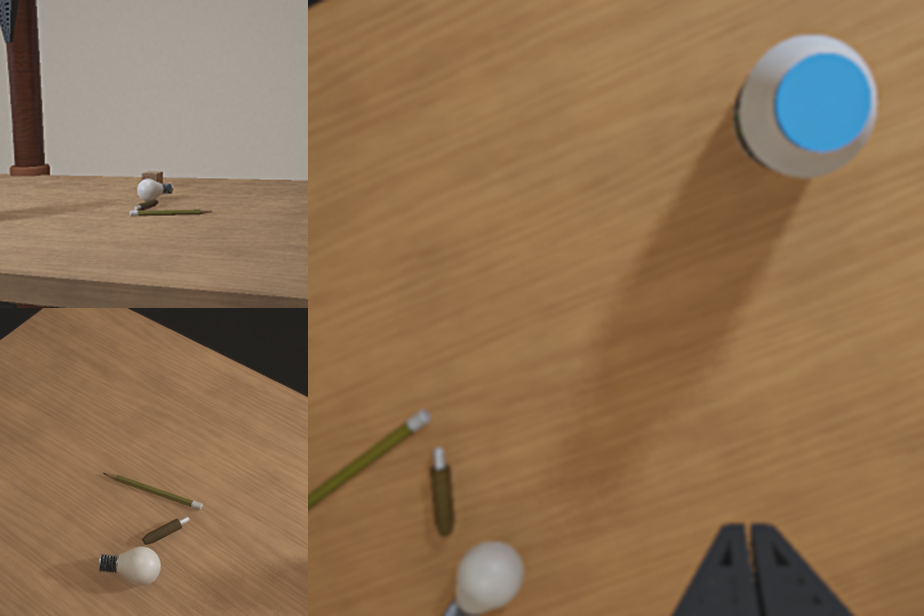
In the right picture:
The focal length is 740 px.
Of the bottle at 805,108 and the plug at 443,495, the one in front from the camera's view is the bottle.
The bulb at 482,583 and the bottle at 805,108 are 28.4cm apart.
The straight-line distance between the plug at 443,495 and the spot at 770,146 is 25.6cm.
